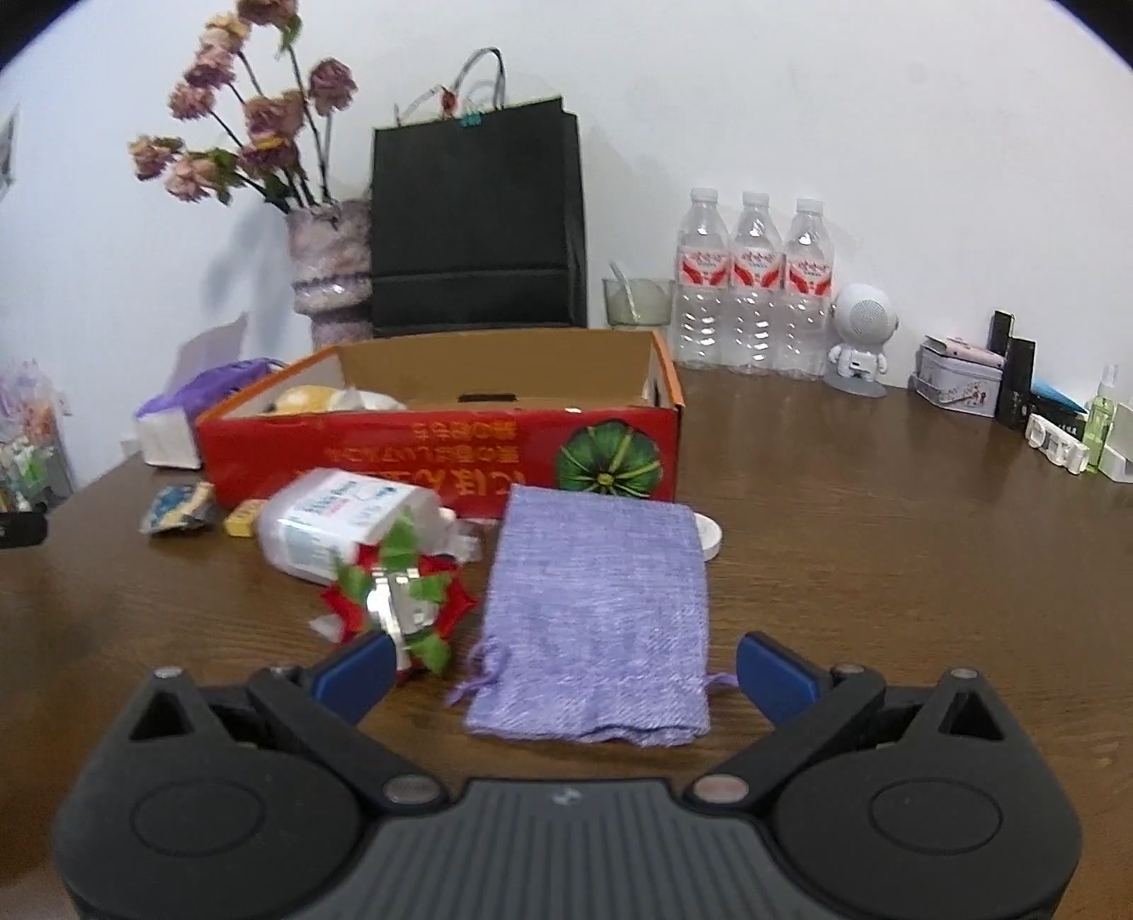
Q: Which direction, left or right, in the image should the lilac woven pouch be carried to place it onto the red-and-green foil bow?
A: Left
Q: If I put my fingers on the left side of the red-and-green foil bow, from the camera's view, are they between the red-and-green foil bow and the lilac woven pouch?
A: No
